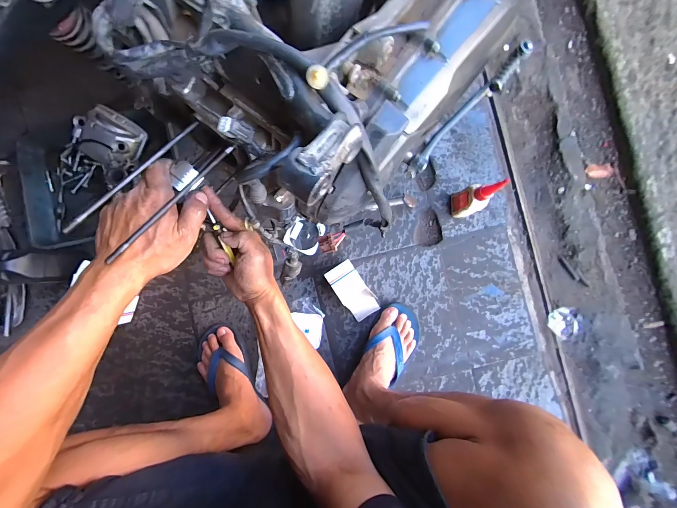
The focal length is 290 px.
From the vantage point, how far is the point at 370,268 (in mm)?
654

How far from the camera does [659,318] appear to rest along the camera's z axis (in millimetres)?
668

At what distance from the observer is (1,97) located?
2.130 feet

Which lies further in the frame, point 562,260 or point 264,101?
point 562,260

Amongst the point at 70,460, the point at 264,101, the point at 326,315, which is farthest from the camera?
the point at 326,315

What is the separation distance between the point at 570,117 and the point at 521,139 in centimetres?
12.6

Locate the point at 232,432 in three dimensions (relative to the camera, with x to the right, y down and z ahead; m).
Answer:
(-0.193, 0.324, 0.519)

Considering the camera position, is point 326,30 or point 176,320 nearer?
point 326,30

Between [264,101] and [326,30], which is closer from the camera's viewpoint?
[264,101]

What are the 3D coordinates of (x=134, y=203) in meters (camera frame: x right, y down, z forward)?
(-0.213, -0.053, 0.299)

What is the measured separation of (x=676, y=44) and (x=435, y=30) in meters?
0.845

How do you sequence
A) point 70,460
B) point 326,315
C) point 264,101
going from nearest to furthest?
1. point 264,101
2. point 70,460
3. point 326,315

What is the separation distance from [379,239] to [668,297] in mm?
673

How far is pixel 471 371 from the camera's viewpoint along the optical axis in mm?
634

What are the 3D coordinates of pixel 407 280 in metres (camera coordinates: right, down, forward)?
(0.156, 0.060, 0.650)

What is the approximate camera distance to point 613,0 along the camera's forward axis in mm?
686

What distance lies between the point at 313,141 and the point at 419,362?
0.573 m

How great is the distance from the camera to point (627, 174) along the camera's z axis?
0.686 m

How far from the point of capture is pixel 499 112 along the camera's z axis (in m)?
0.713

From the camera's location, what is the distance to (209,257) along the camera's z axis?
36.9 centimetres

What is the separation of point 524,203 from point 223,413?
0.786 metres

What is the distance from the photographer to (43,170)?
65.9 centimetres

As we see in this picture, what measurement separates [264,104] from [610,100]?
882 millimetres
